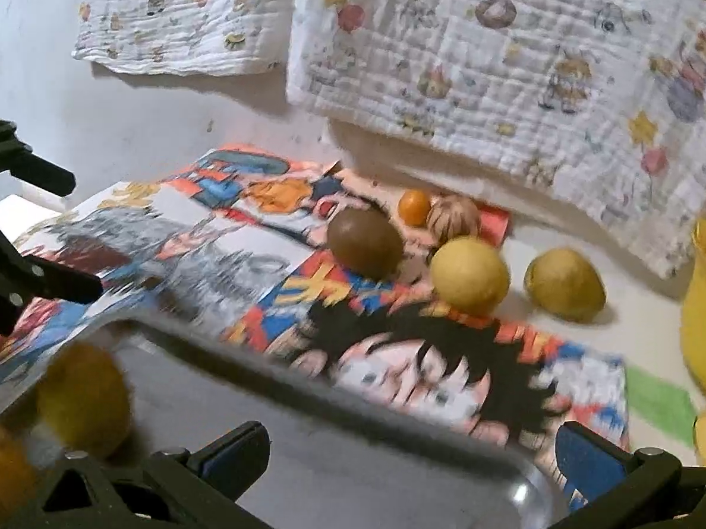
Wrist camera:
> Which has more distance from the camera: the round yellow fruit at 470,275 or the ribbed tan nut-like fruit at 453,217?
The ribbed tan nut-like fruit.
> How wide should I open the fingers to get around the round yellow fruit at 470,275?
6.1 centimetres.
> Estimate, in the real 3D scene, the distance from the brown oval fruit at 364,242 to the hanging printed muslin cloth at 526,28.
23.9 centimetres.
